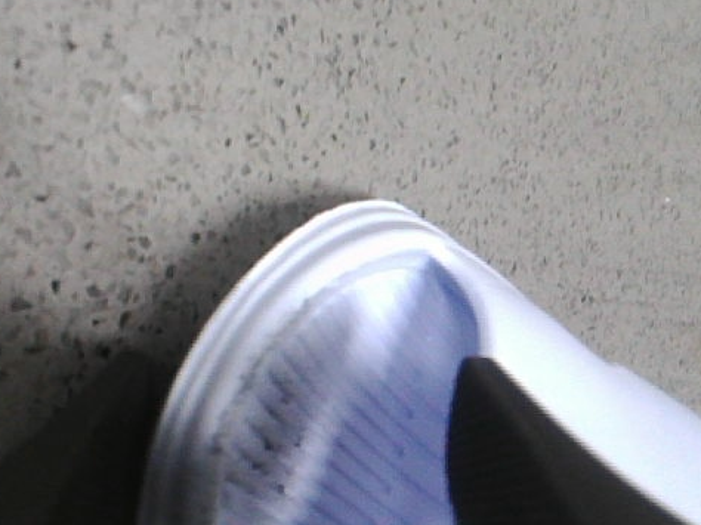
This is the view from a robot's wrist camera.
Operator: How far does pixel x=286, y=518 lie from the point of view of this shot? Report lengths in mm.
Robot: Depth: 122 mm.
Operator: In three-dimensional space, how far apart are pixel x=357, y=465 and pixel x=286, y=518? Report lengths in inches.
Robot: Roughly 0.6 in.
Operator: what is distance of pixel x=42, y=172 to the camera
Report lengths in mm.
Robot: 114 mm, roughly.
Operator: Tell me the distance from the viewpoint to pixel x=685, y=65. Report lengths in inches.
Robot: Somewhere near 12.1 in.
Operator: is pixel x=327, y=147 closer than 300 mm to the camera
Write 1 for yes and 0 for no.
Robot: 1
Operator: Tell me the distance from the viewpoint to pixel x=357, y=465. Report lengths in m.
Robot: Roughly 0.131 m from the viewpoint.
